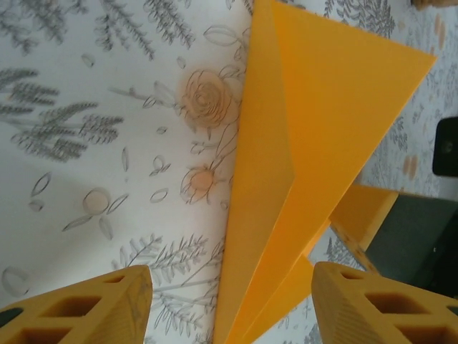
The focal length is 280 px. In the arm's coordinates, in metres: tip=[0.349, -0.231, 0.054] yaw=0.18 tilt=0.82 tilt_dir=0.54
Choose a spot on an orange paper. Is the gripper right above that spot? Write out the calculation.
Orange paper: pixel (328, 85)
Spot straight below the gripper: (161, 240)
Offset right in the picture ≈ 0.059 m
Offset up in the picture ≈ 0.064 m
Picture right, in the arm's axes = (cos(yaw), sin(yaw)) = (cos(0.18), sin(0.18)) = (0.984, 0.179)
Picture up, in the arm's axes = (-sin(yaw), cos(yaw)) = (-0.179, 0.984)
Move = offset right × picture right + offset up × picture up = 0.059 × (0.984, 0.179) + 0.064 × (-0.179, 0.984) = (0.047, 0.074) m
New position = tip + move = (0.349, -0.231) + (0.047, 0.074) = (0.396, -0.157) m
Distance to move = √(0.047² + 0.074²) = 0.088 m
Lined up (within 0.02 m)? 0.088 ≥ 0.02, so no
